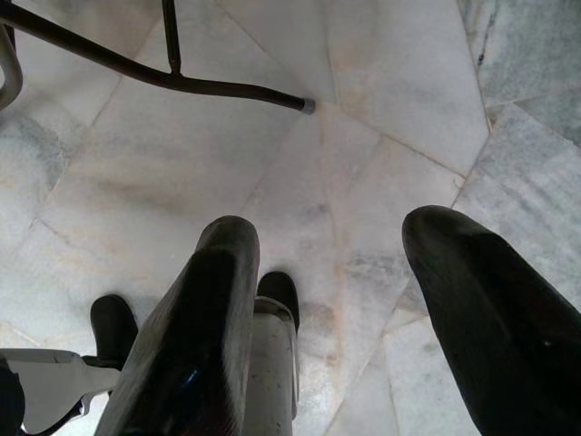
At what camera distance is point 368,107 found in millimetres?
660

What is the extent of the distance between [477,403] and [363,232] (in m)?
0.576

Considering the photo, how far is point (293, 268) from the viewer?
641mm

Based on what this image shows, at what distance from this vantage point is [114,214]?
0.654 metres

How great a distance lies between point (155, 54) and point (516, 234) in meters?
0.723

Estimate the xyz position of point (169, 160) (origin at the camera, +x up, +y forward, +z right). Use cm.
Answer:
(9.5, 65.9, -22.1)

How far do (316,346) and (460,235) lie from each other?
0.596 meters

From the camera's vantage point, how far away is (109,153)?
0.663 m

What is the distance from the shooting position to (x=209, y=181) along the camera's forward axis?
65.5 centimetres

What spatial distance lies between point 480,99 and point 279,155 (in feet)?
1.239

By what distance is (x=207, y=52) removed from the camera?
672 millimetres

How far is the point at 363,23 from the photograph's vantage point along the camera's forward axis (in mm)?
675

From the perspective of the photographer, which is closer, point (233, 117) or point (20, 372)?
point (20, 372)

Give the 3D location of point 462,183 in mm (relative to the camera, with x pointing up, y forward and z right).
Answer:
(52, 649, 300)

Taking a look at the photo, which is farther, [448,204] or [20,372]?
[448,204]

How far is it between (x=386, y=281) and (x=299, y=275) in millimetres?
150

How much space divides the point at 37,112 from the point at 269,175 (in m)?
0.445

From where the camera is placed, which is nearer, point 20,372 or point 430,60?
point 20,372

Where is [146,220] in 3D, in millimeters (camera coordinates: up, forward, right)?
(-12, 652, -259)

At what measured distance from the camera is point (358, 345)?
0.629 meters

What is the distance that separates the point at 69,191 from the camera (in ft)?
2.166
